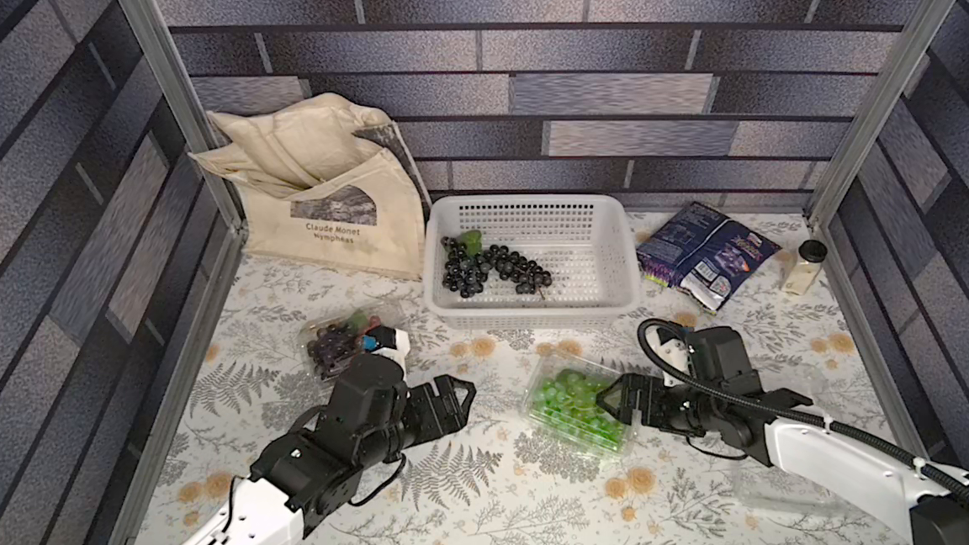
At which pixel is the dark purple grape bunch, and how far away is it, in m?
(334, 344), 0.960 m
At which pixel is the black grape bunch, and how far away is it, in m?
(467, 261), 1.047 m
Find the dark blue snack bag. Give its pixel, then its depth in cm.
(714, 258), 110.7 cm
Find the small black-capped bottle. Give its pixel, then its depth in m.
(810, 255), 1.043 m
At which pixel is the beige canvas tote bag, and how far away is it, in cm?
(352, 200), 108.3 cm
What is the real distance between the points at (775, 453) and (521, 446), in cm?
40.0
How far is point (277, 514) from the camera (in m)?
0.524
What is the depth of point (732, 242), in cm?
112.3
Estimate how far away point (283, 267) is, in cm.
115.2
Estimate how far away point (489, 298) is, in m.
1.099
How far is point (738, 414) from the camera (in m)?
0.661
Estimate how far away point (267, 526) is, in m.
0.512
